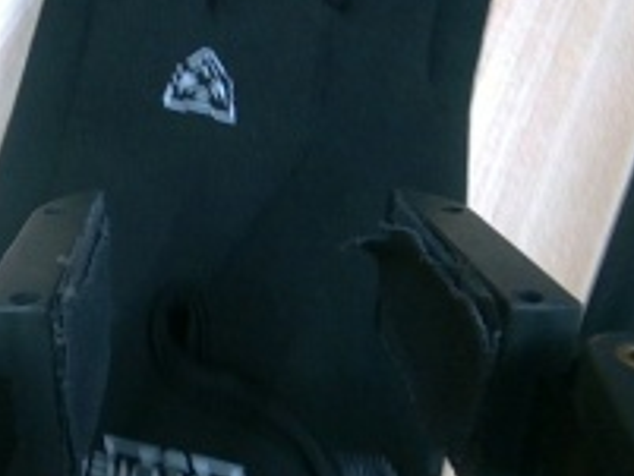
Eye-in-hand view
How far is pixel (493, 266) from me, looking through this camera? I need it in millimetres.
about 90 millimetres
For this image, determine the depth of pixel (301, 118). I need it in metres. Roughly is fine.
about 0.15 metres
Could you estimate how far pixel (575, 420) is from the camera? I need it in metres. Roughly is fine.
about 0.08 metres
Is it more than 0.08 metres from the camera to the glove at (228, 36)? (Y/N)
Y
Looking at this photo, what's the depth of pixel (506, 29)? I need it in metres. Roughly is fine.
about 0.20 metres
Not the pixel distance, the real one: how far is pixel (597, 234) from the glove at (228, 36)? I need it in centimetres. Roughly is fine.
about 11 centimetres
